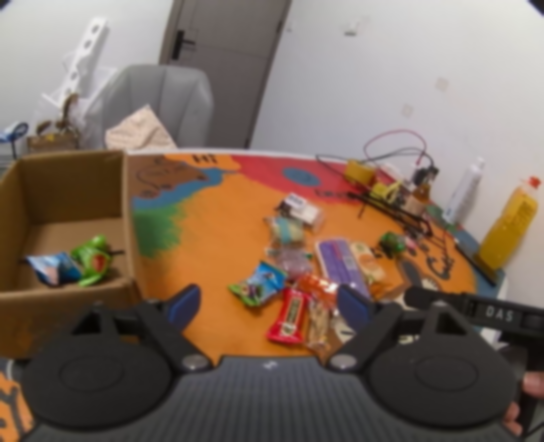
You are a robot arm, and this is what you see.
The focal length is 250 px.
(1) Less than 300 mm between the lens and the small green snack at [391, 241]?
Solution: nope
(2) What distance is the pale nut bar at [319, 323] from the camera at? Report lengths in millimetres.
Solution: 239 mm, roughly.
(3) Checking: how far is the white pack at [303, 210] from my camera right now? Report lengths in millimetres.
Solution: About 398 mm from the camera.
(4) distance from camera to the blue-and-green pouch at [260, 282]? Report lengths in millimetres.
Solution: It's 256 mm away.
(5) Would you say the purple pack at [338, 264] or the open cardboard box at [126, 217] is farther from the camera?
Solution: I think the purple pack.
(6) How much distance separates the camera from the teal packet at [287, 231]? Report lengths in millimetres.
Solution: It's about 349 mm away.
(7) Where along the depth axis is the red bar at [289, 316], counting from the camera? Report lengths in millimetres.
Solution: I'd estimate 239 mm.
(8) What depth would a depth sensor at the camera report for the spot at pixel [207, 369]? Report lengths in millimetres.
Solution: Maybe 57 mm.
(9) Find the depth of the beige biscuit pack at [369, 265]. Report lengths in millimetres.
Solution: That's 333 mm.
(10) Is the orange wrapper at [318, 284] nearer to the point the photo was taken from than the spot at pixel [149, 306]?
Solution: nope
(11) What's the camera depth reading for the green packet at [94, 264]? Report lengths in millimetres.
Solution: Looks like 206 mm.
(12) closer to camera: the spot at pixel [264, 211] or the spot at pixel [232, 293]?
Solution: That would be the spot at pixel [232, 293].
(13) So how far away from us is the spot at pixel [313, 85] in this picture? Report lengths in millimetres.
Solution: It's roughly 1355 mm from the lens.
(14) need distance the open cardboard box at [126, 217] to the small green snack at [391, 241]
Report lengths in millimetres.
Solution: Roughly 396 mm.
